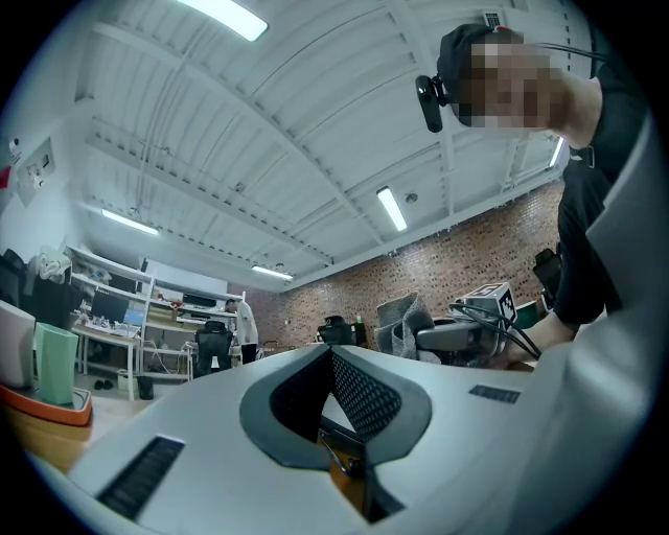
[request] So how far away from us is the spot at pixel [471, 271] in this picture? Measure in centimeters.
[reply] Maybe 340.3 centimeters.
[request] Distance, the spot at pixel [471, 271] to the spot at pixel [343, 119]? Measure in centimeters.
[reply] Somewhere around 449.0 centimeters.
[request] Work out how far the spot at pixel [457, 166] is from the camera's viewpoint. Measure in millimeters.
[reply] Estimated at 2435 millimeters.
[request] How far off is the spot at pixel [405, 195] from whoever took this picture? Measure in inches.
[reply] I'd say 125.9 inches.
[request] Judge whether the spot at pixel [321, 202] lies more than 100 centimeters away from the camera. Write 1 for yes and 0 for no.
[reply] 1
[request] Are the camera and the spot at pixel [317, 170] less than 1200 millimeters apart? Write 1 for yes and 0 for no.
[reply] 0
